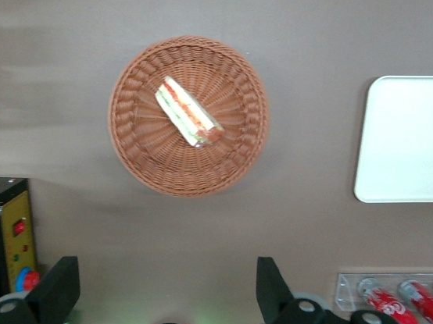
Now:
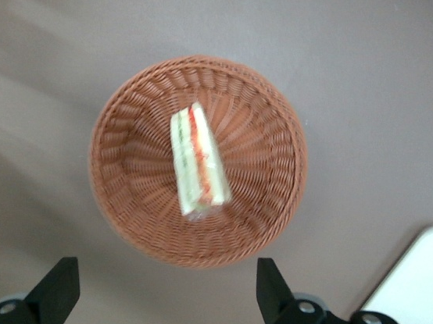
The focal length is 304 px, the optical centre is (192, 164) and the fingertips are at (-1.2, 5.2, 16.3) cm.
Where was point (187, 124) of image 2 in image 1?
[167, 93]
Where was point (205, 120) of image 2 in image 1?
[178, 84]
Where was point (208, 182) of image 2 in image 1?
[198, 119]
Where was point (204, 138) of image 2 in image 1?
[183, 94]
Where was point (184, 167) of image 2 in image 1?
[179, 118]
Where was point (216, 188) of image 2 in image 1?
[206, 120]
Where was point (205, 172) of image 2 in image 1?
[193, 114]
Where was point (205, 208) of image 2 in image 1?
[204, 135]
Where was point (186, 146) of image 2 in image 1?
[174, 106]
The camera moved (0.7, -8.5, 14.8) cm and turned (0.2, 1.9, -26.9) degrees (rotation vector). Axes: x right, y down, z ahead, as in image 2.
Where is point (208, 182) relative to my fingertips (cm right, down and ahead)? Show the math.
In image 1: (198, 119)
Lens distortion: small
Without the rotation = (198, 119) rotated by (-0.2, -1.9, 26.9) degrees = (208, 125)
Parallax in y = 125 − 182 = -57 px
Pixels from centre = 125 − 164 = -39 px
Depth = (focal length × move down − pixels from centre × move ahead) / parallax = (304 × (-8.5) − (-39) × 14.8) / (-57) = (-2584 − (-577.2)) / (-57) = -2006.8 / (-57) = 35.2 cm
Right of the camera = (x − centre x) × depth / focal length = (208 − 192) × 35.2 / 304 = 1.9 cm
Down from the camera = (y − centre y) × depth / focal length = (182 − 164) × 35.2 / 304 = 2.1 cm
Offset = (right, down, depth) − fingertips = (1.9, 2.1, 35.2) − (-1.2, 5.2, 16.3) = (3.1, -3.1, 18.9) cm
Between the fingers? no
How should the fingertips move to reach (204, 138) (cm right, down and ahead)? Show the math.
In image 1: (183, 94)
Lens distortion: small
Without the rotation = (183, 94) rotated by (-0.2, -1.9, 26.9) degrees = (206, 96)
Parallax in y = 96 − 138 = -42 px
Pixels from centre = 96 − 164 = -68 px
Depth = (focal length × move down − pixels from centre × move ahead) / parallax = (304 × (-8.5) − (-68) × 14.8) / (-42) = (-2584 − (-1006.4)) / (-42) = -1577.6 / (-42) = 37.6 cm
Right of the camera = (x − centre x) × depth / focal length = (204 − 192) × 37.6 / 304 = 1.5 cm
Down from the camera = (y − centre y) × depth / focal length = (138 − 164) × 37.6 / 304 = -3.2 cm
Offset = (right, down, depth) − fingertips = (1.5, -3.2, 37.6) − (-1.2, 5.2, 16.3) = (2.7, -8.4, 21.3) cm
Between the fingers? no
